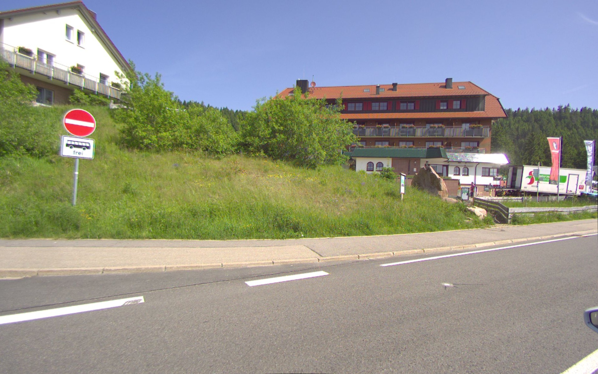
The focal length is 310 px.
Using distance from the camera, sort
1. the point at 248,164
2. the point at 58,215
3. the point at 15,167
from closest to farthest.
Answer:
the point at 58,215 → the point at 15,167 → the point at 248,164

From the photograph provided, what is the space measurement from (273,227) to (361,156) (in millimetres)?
35202

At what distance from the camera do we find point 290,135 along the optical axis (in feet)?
63.3

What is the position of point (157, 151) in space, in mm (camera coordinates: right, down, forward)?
(-7722, -1974, 16441)

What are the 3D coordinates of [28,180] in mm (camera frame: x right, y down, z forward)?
(-9637, -308, 10836)

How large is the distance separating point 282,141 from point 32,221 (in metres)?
14.3

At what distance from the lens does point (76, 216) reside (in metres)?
8.05

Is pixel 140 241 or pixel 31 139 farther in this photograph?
pixel 31 139

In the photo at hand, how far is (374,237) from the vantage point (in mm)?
8836

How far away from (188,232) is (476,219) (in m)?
11.5

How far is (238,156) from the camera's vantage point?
18.3 metres

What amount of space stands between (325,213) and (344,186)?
4141mm

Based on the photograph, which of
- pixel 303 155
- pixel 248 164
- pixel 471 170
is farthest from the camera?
pixel 471 170

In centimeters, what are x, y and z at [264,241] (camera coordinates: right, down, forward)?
(-92, 126, 776)

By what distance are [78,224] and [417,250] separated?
28.3ft

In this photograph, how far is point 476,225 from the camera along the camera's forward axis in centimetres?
1223

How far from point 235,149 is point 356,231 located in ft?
40.9

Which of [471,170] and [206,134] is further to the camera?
[471,170]

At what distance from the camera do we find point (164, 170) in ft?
45.0

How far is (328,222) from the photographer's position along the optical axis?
9.48 meters

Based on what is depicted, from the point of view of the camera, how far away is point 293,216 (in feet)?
29.8

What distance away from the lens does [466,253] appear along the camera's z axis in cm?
740

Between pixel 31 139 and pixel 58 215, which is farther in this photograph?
pixel 31 139
